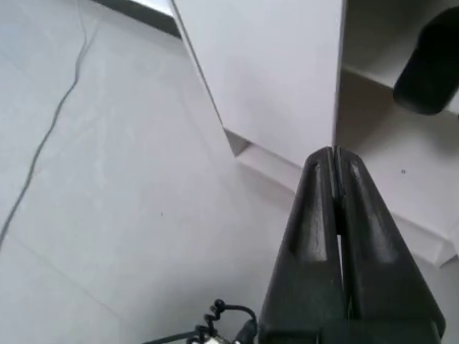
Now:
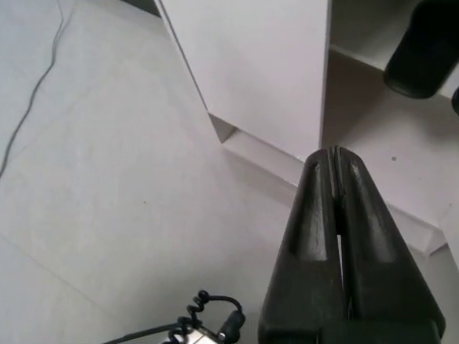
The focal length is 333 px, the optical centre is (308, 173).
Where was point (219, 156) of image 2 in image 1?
[233, 170]
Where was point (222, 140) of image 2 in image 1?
[236, 155]
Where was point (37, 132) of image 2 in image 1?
[60, 147]
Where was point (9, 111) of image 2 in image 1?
[35, 127]
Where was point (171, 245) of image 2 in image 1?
[186, 256]
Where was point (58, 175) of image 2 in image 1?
[80, 188]
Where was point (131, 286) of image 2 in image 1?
[148, 296]
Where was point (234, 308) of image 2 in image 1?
[249, 317]
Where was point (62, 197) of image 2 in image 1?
[83, 210]
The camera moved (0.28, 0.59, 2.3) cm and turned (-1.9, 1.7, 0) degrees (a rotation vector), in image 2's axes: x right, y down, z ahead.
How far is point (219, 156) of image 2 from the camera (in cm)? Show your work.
In image 1: (233, 170)
Lens distortion: small
With the camera's turn undone = (233, 170) rotated by (1.9, -1.7, 0) degrees = (222, 159)
Shift in x = 222 - 219 = 3 px, too small to triangulate
Depth by eye: about 88.5 cm
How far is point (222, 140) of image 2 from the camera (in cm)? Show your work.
In image 1: (236, 155)
Lens distortion: small
With the camera's turn undone = (236, 155) rotated by (1.9, -1.7, 0) degrees = (225, 144)
Shift in y = 144 - 140 = 4 px, too small to triangulate
Depth by eye: about 88.6 cm
